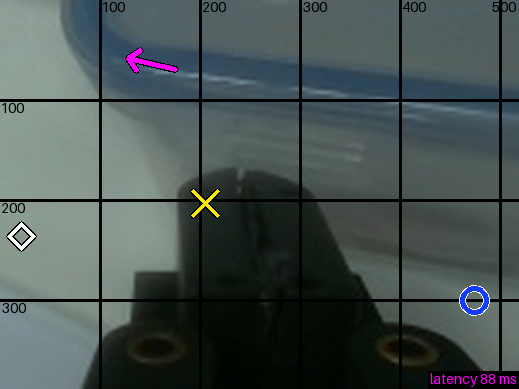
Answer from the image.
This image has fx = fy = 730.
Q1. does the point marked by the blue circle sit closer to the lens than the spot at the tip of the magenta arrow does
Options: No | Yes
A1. No

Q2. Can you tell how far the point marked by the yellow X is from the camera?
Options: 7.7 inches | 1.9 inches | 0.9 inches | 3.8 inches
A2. 3.8 inches

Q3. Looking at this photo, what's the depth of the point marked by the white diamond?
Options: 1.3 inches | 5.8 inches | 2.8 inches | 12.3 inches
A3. 5.8 inches

